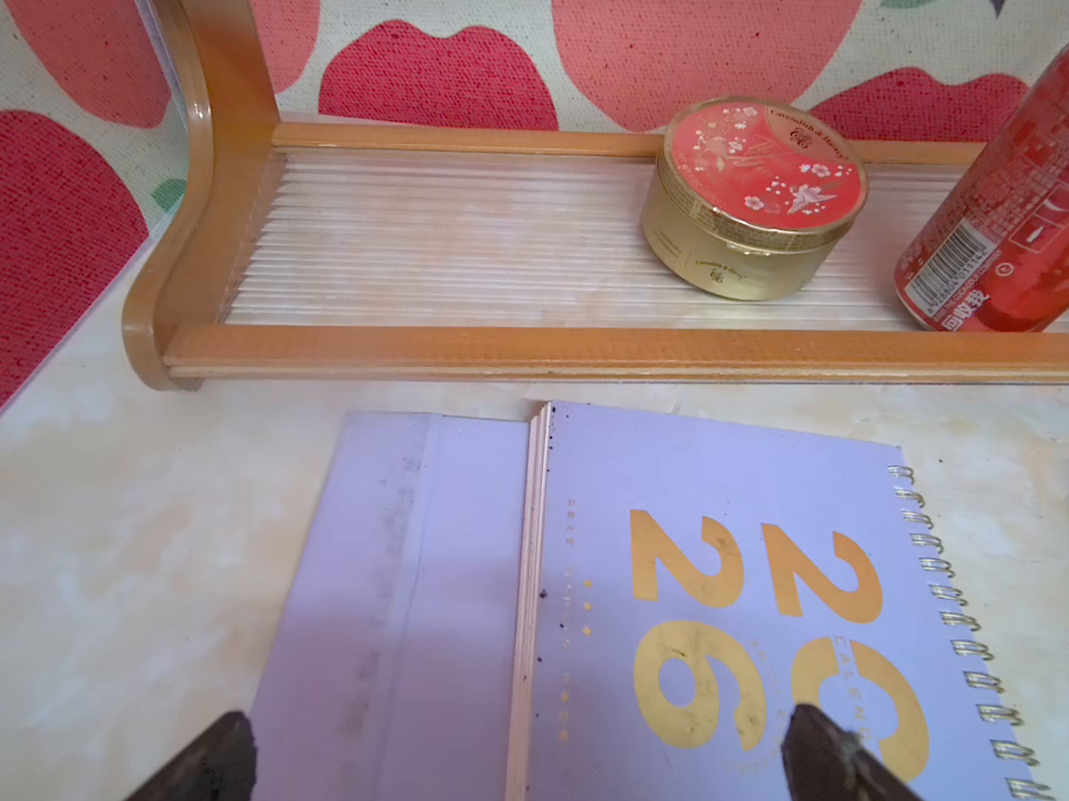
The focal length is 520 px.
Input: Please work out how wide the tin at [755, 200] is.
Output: Roughly 0.089 m.
